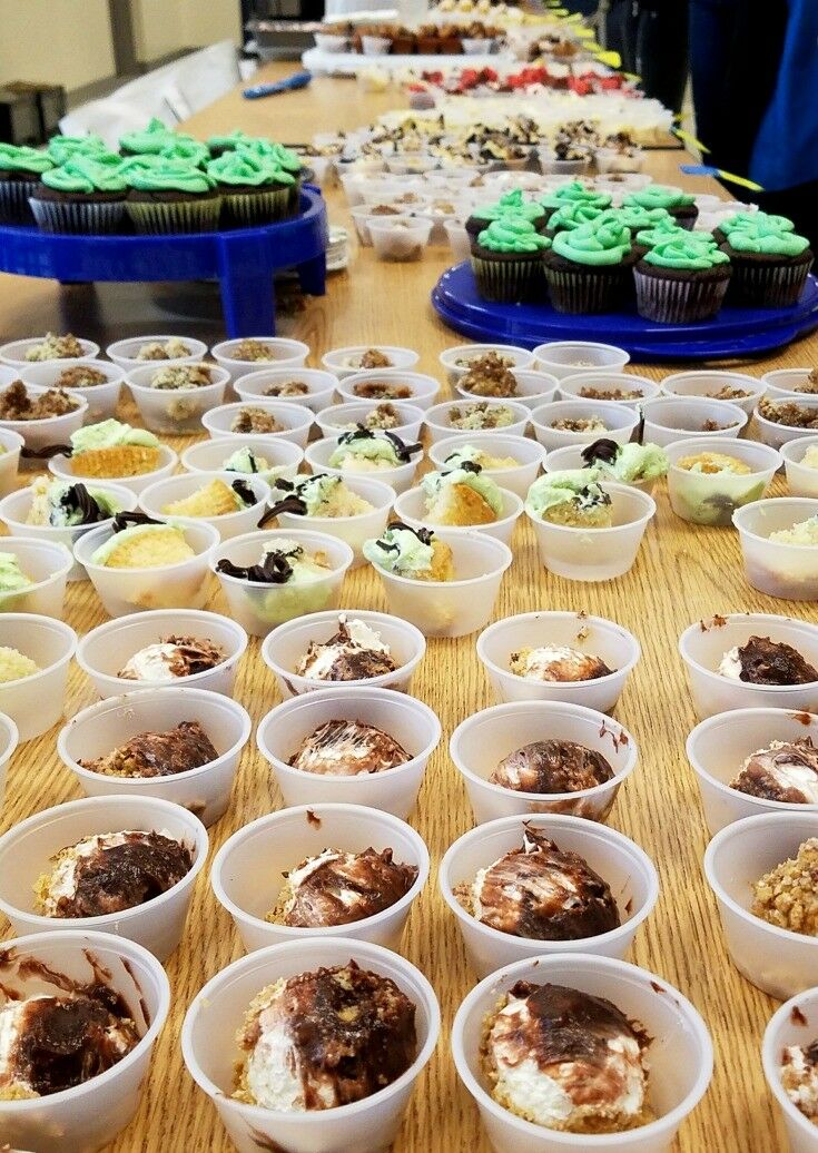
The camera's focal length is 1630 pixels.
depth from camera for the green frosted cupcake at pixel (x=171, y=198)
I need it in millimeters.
1185 millimeters

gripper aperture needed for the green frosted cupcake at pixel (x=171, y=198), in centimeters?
6.8 centimeters

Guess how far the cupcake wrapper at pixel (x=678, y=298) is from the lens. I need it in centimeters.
119.3 centimeters

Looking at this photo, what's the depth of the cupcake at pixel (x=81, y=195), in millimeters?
1179 millimeters

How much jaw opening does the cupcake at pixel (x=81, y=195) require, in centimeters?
7.1 centimeters

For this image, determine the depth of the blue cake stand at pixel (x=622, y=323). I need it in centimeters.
121.2 centimeters

